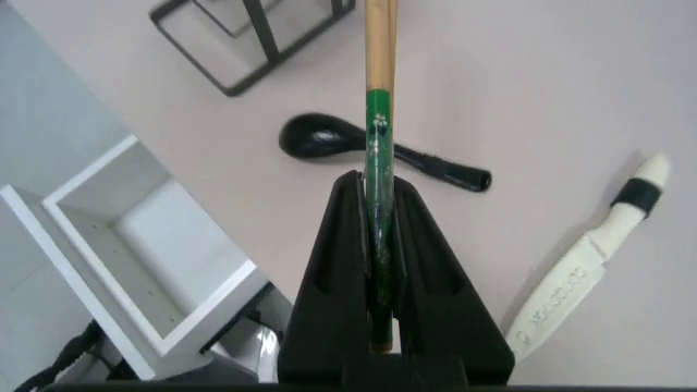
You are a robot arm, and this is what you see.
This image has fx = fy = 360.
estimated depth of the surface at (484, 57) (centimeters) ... 39
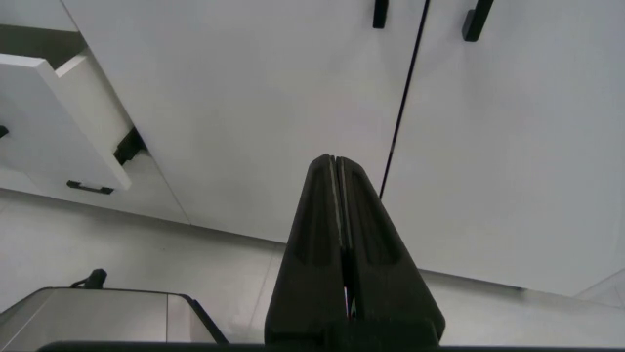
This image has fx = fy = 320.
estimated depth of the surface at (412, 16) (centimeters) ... 32
